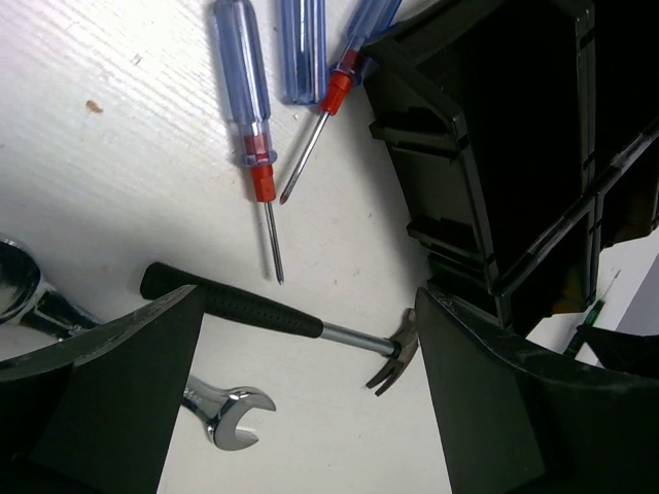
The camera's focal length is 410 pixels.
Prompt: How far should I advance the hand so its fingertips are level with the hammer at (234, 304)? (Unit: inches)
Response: 1.9 in

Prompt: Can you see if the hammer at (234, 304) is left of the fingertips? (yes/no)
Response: yes

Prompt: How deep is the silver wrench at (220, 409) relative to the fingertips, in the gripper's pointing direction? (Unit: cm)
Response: 0.7 cm

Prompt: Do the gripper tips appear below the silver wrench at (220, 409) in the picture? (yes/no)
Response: no

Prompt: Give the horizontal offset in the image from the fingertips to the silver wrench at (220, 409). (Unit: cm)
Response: 6.3 cm to the left

